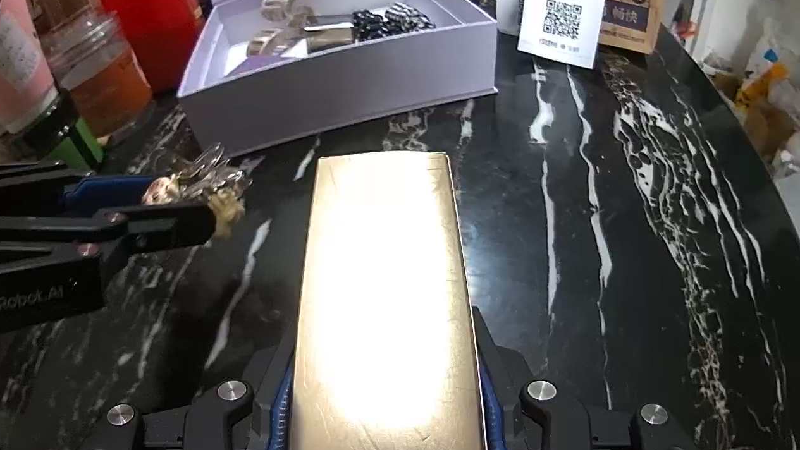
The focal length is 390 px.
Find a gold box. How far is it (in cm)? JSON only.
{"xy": [386, 370], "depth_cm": 8.6}
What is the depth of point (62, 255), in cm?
8.0
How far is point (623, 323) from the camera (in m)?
0.15
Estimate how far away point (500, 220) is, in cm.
20.1
